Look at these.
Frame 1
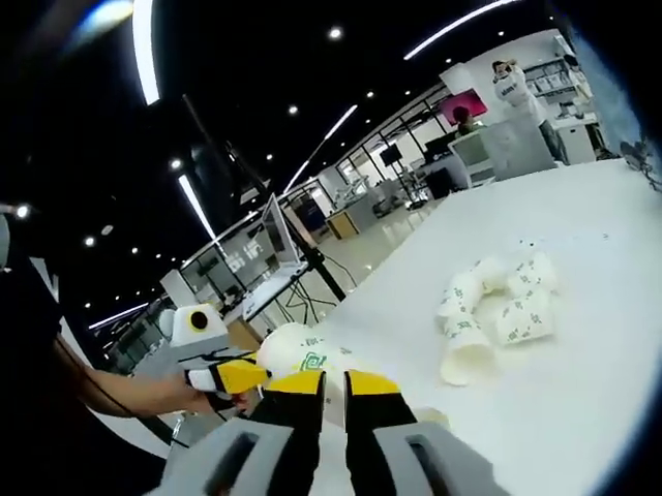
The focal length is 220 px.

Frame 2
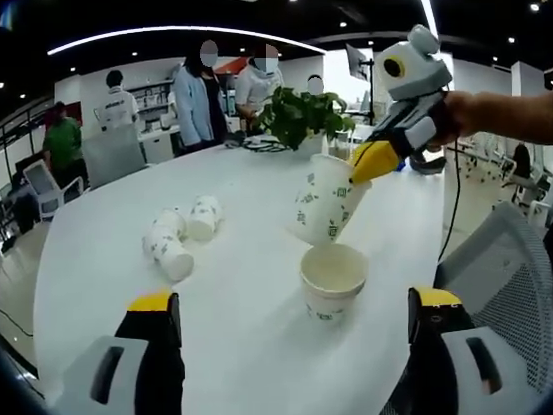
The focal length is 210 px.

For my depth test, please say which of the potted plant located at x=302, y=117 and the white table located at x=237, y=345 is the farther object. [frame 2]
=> The potted plant.
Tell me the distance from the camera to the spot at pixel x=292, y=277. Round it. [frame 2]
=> 0.32 metres.
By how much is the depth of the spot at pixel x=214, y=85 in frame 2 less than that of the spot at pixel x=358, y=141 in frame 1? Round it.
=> 3.91 metres.
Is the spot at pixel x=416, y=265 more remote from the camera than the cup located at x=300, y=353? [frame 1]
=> Yes.
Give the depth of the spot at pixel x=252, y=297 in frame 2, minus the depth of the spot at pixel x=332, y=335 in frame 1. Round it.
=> -0.24 metres.
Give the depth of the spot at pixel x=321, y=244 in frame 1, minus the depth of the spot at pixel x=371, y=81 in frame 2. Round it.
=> 4.38 metres.
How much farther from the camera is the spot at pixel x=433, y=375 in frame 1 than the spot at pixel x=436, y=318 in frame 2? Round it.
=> 0.20 metres.
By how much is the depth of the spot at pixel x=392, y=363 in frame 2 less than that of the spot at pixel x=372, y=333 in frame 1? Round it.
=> 0.28 metres.
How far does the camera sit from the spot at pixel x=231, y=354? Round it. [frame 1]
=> 0.21 metres.
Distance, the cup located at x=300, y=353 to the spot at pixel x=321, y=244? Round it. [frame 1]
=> 6.14 metres.
